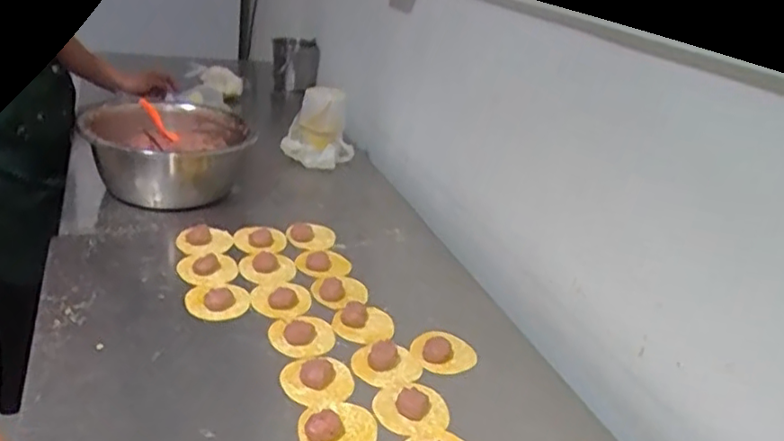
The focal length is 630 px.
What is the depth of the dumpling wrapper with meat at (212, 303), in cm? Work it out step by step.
Edges: (184, 305), (250, 300)
Actual size ≈ 8.8 cm
Size in the image = √((250 - 184)² + (305 - 300)²) = 66 px
Depth = focal length × actual size / size in the image = 630 × 8.8 / 66 = 84.0 cm
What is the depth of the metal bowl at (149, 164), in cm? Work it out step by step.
Edges: (76, 129), (257, 138)
Actual size ≈ 32.8 cm
Size in the image = √((257 - 76)² + (138 - 129)²) = 181 px
Depth = focal length × actual size / size in the image = 630 × 32.8 / 181 = 114.2 cm
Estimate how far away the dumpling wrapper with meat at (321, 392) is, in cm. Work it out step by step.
Edges: (279, 385), (352, 375)
Actual size ≈ 8.5 cm
Size in the image = √((352 - 279)² + (385 - 375)²) = 74 px
Depth = focal length × actual size / size in the image = 630 × 8.5 / 74 = 72.4 cm
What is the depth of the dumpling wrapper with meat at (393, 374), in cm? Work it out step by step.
Edges: (351, 370), (416, 359)
Actual size ≈ 8.0 cm
Size in the image = √((416 - 351)² + (370 - 359)²) = 66 px
Depth = focal length × actual size / size in the image = 630 × 8.0 / 66 = 76.4 cm
